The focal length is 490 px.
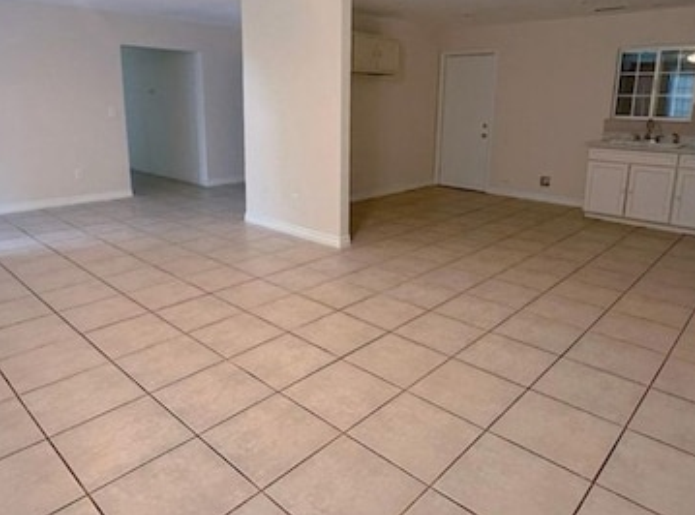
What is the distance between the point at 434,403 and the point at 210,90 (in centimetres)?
597

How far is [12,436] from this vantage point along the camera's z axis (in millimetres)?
2126

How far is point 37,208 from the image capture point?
5.76 m

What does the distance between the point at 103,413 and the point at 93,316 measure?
3.53 feet

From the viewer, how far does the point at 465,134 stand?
22.4 ft

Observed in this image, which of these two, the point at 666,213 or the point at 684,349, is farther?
the point at 666,213

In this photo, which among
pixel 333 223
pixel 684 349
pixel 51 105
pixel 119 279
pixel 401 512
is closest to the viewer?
pixel 401 512

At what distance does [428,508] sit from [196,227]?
3993 millimetres

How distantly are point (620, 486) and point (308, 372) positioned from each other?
1.39 metres

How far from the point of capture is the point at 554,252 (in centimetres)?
441

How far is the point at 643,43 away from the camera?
519 cm

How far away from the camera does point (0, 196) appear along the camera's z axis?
5487 millimetres

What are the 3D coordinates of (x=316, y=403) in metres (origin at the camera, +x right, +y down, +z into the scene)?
(-0.14, 0.64, 2.33)

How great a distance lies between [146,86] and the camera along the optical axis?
7747 mm

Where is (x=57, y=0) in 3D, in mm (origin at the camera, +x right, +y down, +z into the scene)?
(-3155, -2810, 5088)

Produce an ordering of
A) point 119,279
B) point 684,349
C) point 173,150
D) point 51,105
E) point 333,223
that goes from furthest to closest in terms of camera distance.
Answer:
point 173,150 > point 51,105 > point 333,223 > point 119,279 > point 684,349

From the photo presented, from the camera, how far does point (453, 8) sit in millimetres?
5189

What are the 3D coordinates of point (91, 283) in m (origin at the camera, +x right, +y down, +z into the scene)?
(-1.87, 0.16, 3.66)

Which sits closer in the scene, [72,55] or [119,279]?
[119,279]

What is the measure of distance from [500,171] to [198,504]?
232 inches

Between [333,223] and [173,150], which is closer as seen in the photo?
[333,223]

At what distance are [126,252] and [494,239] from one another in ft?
11.1

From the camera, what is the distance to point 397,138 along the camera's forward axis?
260 inches
